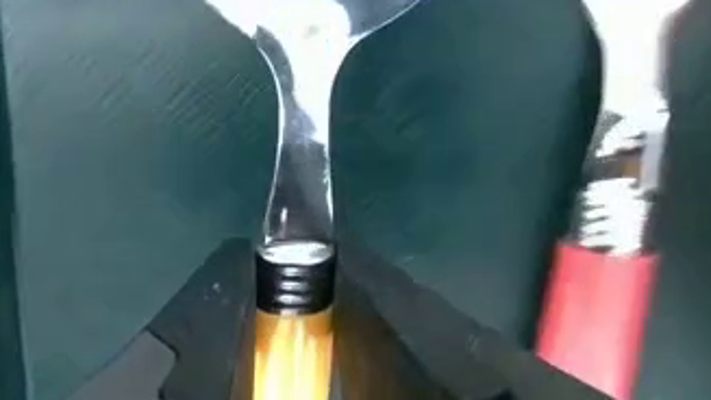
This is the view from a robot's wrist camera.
What's the distance to the point at (466,281) from the camera position? Use cm. Leave out the unit.
12.7
Estimate the real-world distance between the point at (55,107) and the point at (666,64). Use cm. Leave out the unit.
9.8
Measure the straight-line distance from the point at (368,185) to the point at (148,307). Use cm. Leave out the unit.
4.5
